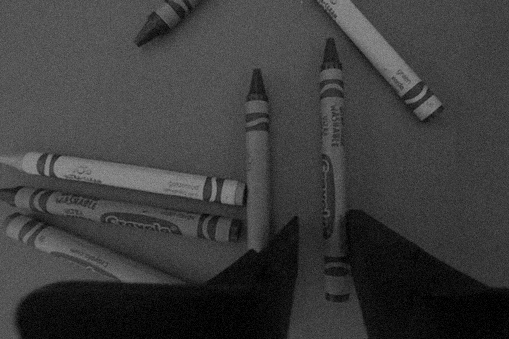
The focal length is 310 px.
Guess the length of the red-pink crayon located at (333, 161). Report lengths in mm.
I'd guess 91 millimeters.

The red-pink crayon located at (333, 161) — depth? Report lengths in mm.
Somewhere near 102 millimeters.

